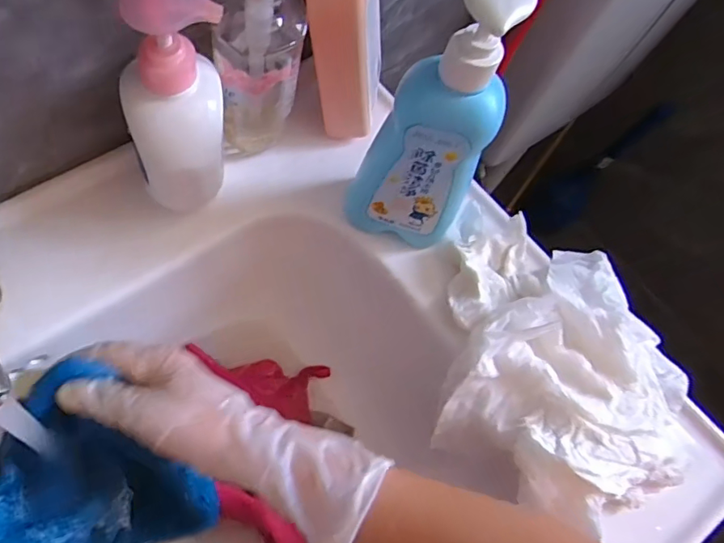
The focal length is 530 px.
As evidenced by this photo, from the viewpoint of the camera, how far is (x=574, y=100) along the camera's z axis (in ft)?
3.097

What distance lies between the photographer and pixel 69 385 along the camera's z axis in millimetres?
286

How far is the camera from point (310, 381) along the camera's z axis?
1.645 ft

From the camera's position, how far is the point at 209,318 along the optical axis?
49.3 centimetres

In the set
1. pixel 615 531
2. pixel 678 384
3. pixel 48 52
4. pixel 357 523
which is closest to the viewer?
pixel 357 523

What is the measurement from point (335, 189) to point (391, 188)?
0.057 m

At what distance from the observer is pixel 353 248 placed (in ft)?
1.463

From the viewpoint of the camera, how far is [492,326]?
399mm

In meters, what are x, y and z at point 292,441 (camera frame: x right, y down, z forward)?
(-0.041, 0.096, 0.296)

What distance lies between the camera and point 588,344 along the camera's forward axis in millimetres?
415

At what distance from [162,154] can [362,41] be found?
165 mm

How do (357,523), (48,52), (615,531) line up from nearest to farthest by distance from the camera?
1. (357,523)
2. (48,52)
3. (615,531)

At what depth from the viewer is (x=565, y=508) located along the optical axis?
35.8 cm

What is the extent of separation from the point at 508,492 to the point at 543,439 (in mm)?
49

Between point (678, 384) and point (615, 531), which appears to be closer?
point (678, 384)

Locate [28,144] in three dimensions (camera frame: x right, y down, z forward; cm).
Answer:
(-24.7, -9.4, 35.4)

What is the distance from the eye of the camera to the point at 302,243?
457mm

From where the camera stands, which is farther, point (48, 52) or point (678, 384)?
point (678, 384)

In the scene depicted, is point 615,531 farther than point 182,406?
Yes

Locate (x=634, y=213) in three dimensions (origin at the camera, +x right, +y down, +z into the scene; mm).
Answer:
(646, -143, 1417)

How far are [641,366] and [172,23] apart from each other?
1.278 feet

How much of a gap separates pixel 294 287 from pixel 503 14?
0.287 m

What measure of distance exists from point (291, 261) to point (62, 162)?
0.681ft
